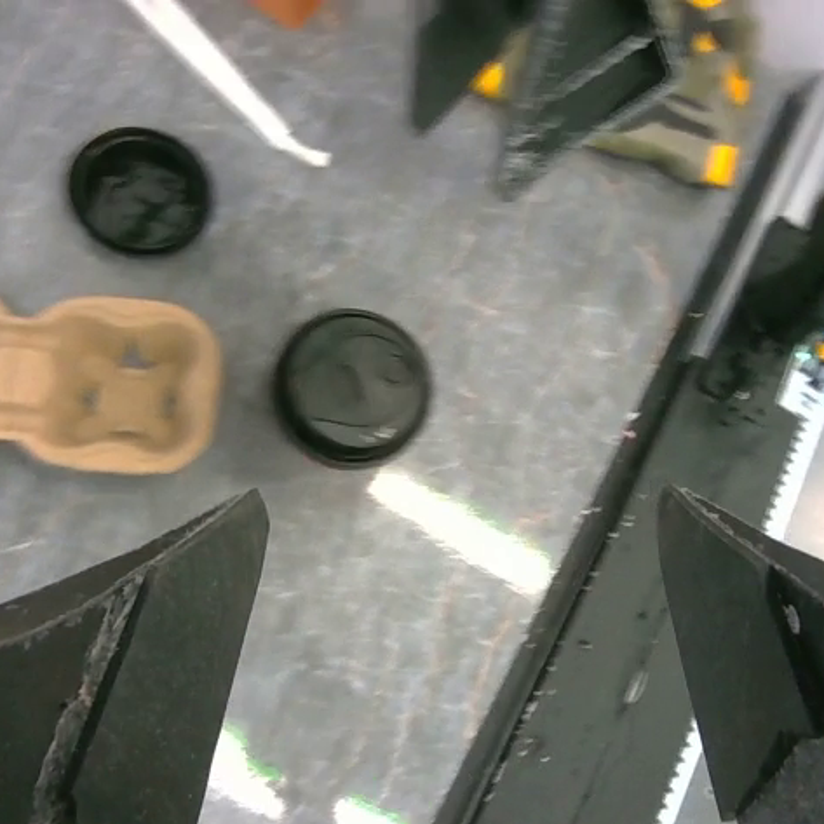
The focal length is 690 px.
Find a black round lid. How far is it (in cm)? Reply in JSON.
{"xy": [140, 192], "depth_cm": 45.3}
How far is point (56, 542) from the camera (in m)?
0.397
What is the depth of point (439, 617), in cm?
45.2
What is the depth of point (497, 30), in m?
0.327
